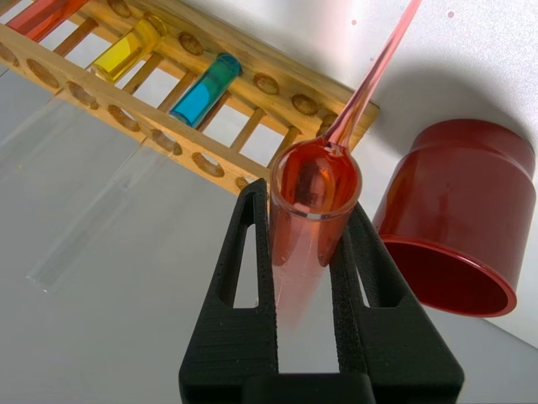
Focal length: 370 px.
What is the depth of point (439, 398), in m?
0.066
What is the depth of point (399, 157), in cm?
26.9
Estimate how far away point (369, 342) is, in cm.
7.3
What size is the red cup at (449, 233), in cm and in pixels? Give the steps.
Physical size ≈ 11.3 cm
Edges: (436, 308), (471, 120)
Apparent size = √((471 − 436)² + (308 − 120)²) = 191 px
